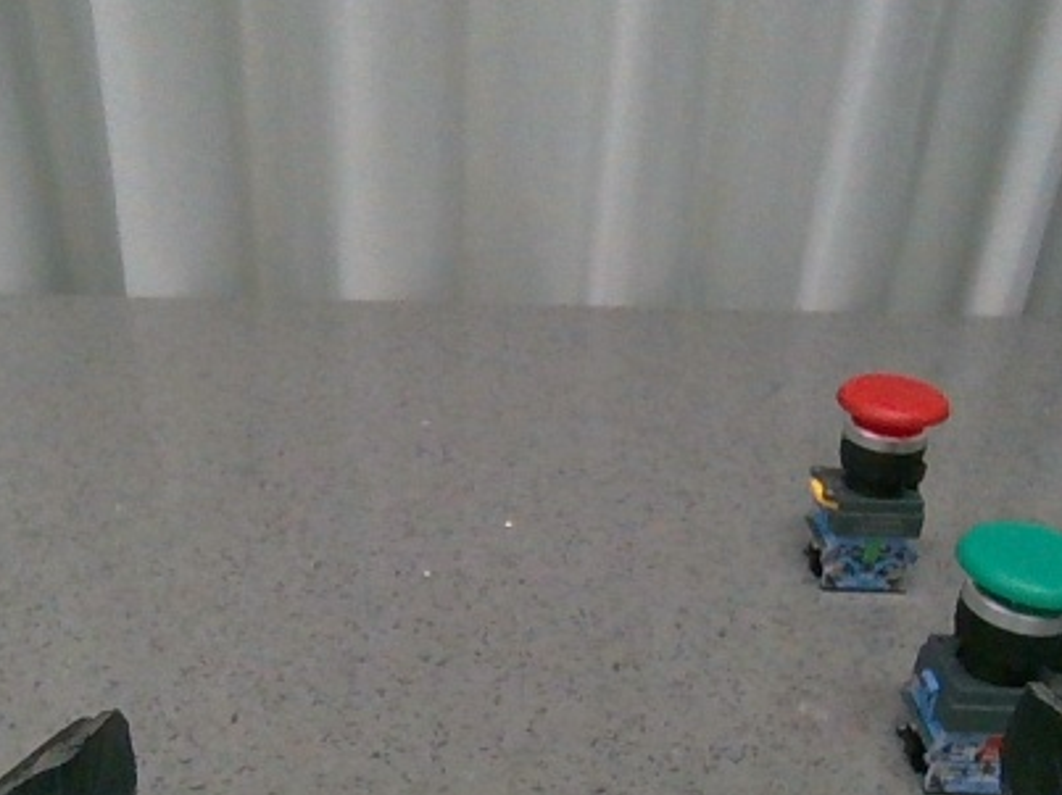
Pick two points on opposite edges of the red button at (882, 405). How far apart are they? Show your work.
Real size ≈ 3.6 cm
Edge pixels: (840, 400), (950, 414)
Apparent size = √((950 - 840)² + (414 - 400)²) = 111 px
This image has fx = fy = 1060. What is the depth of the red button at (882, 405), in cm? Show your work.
Depth = focal length · real size / apparent size = 1060 · 3.6 / 111 = 34.4 cm
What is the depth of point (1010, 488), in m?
0.476
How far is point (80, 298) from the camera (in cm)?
68.8
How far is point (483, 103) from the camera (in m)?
0.651
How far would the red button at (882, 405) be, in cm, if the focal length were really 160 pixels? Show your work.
Depth = focal length · real size / apparent size = 160 · 3.6 / 111 = 5.2 cm
